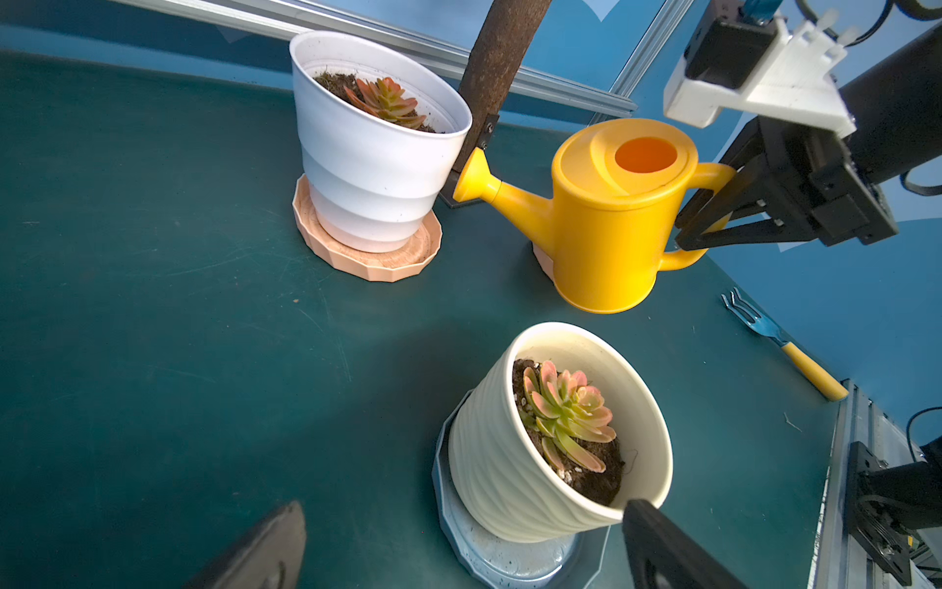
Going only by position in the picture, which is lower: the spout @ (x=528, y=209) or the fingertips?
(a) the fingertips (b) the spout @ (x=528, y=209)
(a)
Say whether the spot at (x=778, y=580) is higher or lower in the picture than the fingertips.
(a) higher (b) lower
(b)
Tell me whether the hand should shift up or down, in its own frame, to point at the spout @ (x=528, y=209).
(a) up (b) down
(a)
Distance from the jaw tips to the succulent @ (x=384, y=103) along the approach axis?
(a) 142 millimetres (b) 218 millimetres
(b)
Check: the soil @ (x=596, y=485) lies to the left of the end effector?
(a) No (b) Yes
(a)
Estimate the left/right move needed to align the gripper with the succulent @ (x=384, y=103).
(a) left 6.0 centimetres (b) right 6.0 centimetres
(a)
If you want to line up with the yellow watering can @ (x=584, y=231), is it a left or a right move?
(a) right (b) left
(a)
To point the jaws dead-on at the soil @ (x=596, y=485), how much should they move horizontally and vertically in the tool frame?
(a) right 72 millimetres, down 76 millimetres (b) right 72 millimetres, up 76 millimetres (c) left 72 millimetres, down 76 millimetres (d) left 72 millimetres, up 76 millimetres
(a)
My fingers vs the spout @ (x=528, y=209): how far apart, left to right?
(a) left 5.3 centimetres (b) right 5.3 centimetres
(b)
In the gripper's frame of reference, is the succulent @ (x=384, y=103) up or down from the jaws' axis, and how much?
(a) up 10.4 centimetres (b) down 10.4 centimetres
(a)
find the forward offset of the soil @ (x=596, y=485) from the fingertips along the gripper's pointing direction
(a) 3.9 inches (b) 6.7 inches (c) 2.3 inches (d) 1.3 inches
(c)
